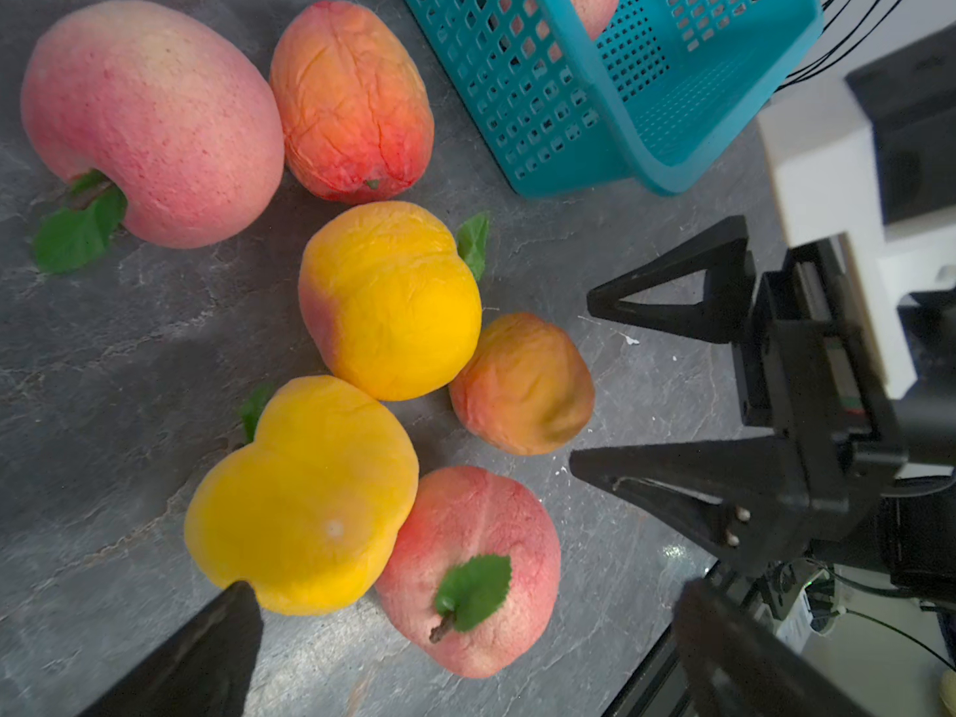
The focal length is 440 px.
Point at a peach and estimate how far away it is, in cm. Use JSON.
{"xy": [149, 106], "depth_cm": 12.8}
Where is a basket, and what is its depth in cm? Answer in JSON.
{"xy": [682, 27], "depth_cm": 41.8}
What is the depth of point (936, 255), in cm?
12.4
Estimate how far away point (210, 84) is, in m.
0.136
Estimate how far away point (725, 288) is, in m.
0.216
